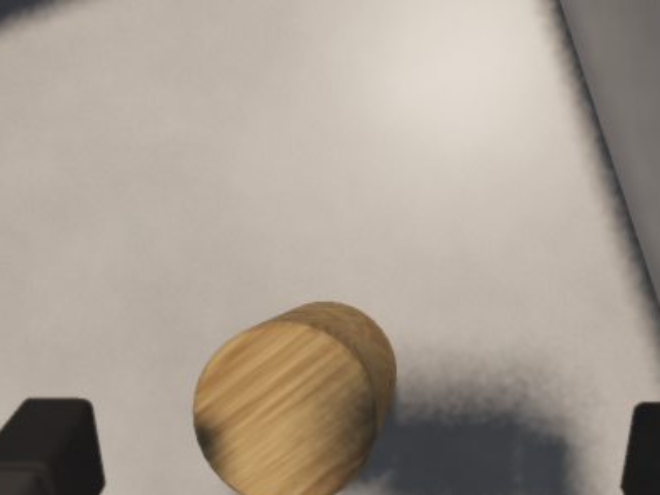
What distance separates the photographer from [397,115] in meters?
0.213

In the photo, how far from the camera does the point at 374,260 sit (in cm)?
21.5

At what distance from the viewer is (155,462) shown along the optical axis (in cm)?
22.7

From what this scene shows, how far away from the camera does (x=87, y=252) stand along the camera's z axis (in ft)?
0.752

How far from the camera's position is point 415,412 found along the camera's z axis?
0.213 meters

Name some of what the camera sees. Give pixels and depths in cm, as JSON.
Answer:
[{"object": "cylinder", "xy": [295, 404], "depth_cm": 16.1}, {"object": "bin", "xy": [244, 160], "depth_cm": 22.1}]

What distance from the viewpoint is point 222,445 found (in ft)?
0.539

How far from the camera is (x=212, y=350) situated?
22.3 centimetres

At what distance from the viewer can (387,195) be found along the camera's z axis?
0.214 metres
